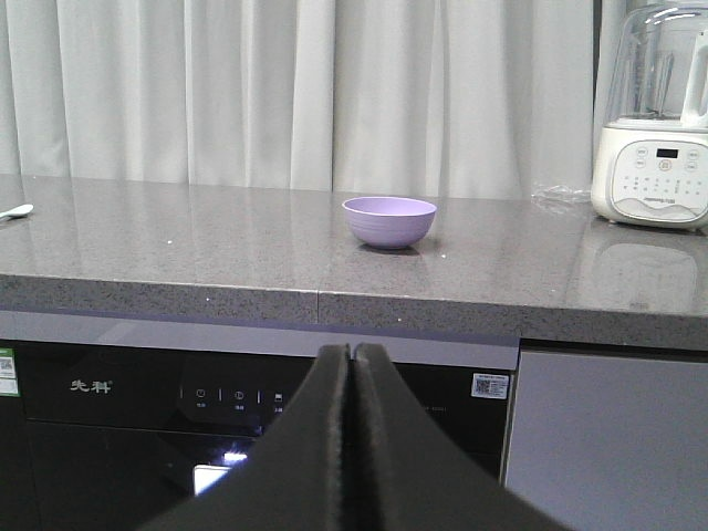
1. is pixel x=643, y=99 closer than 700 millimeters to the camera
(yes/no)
No.
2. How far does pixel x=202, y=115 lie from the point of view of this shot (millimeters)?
The distance from the camera to pixel x=202, y=115 is 1201 millimeters.
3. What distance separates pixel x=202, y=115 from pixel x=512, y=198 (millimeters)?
Measured point to point, pixel x=202, y=115 and pixel x=512, y=198 are 694 millimeters apart.
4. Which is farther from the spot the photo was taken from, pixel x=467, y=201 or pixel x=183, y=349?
Seen from the camera, of pixel x=467, y=201 and pixel x=183, y=349 the further one is pixel x=467, y=201.
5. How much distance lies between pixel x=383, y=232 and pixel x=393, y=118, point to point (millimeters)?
In the real scene, pixel x=383, y=232 and pixel x=393, y=118 are separated by 515 millimeters, point to point.
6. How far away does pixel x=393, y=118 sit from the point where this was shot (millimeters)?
The distance from the camera to pixel x=393, y=118 is 1180 millimeters.
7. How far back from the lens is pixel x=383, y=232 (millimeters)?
Along the camera's viewing axis, pixel x=383, y=232 is 735 millimeters out.
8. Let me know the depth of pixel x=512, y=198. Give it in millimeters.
From the lens, pixel x=512, y=198 is about 1203 millimeters away.
